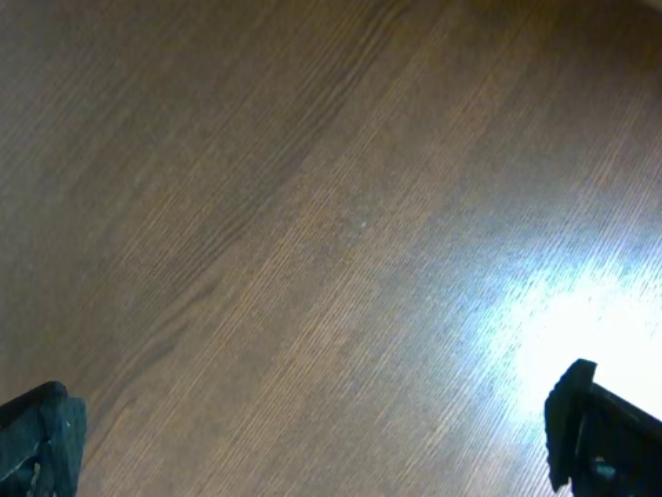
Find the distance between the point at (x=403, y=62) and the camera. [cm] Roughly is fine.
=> about 35 cm
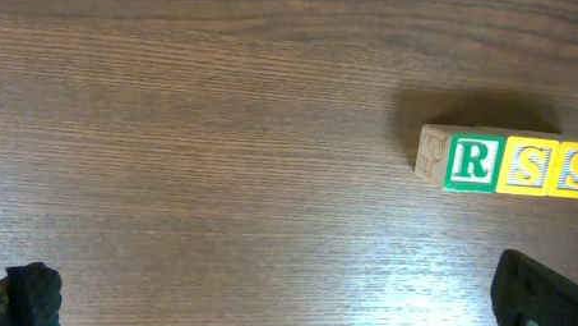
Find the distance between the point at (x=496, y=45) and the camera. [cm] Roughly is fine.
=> about 23 cm
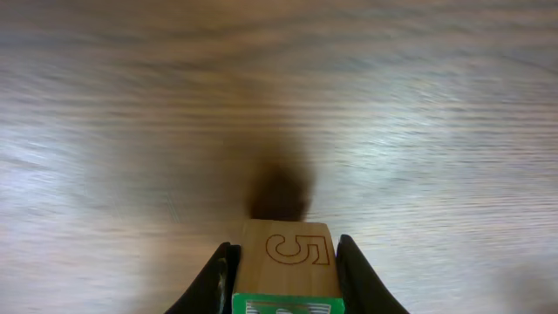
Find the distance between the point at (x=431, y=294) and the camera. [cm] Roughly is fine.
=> about 17 cm
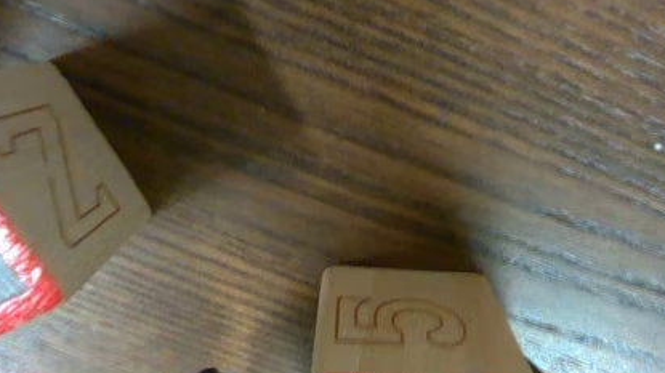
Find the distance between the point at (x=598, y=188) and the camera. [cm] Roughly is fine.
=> about 9 cm
